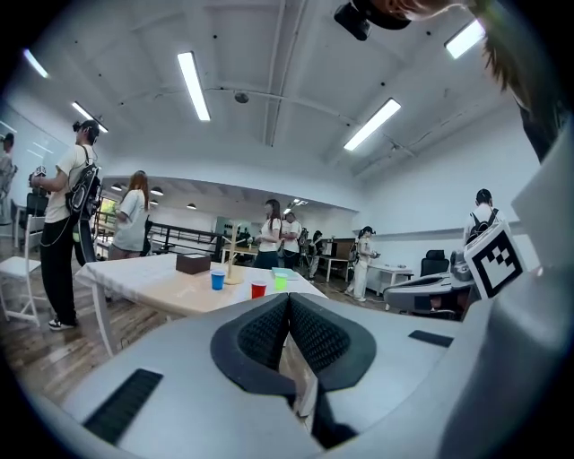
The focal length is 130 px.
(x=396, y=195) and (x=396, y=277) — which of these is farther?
(x=396, y=195)

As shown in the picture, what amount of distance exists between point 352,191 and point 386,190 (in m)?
0.926

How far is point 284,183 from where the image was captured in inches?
118.55

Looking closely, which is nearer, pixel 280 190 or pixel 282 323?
pixel 282 323

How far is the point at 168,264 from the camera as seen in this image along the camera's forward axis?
759mm

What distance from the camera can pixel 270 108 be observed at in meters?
2.088

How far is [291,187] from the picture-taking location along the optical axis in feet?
9.991

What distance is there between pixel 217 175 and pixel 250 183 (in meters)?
0.782

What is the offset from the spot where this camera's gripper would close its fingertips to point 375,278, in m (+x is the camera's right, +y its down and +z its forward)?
(2.237, 1.212, 2.806)

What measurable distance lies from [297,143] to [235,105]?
1639mm

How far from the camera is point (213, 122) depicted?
2437 millimetres

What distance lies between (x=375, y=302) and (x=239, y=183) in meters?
3.887

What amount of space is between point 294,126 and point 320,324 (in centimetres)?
329.4

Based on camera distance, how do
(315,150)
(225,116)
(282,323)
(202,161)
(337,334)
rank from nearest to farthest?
(337,334)
(282,323)
(225,116)
(202,161)
(315,150)

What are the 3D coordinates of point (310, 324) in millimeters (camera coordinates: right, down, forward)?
(17, 65, 78)

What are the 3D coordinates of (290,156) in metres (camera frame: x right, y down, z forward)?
(0.112, -1.713, 3.022)

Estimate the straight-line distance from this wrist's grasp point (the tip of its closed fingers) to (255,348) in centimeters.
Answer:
5.7

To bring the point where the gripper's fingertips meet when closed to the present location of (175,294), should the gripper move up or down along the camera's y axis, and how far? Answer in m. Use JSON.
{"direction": "down", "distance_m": 0.227}

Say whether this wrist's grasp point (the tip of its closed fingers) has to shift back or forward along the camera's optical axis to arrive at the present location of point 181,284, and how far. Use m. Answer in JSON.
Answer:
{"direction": "forward", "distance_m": 0.435}

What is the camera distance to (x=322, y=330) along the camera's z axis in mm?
68

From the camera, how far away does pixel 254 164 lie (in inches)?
113.13

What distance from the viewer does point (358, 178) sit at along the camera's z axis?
3.447 metres

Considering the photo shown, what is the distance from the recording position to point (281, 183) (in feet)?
9.832

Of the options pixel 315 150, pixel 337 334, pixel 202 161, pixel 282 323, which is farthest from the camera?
pixel 315 150

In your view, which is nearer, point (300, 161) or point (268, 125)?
point (268, 125)

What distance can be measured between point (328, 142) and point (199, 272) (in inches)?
137.01

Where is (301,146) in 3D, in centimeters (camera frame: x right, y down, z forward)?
(40.7, -203.3, 307.5)
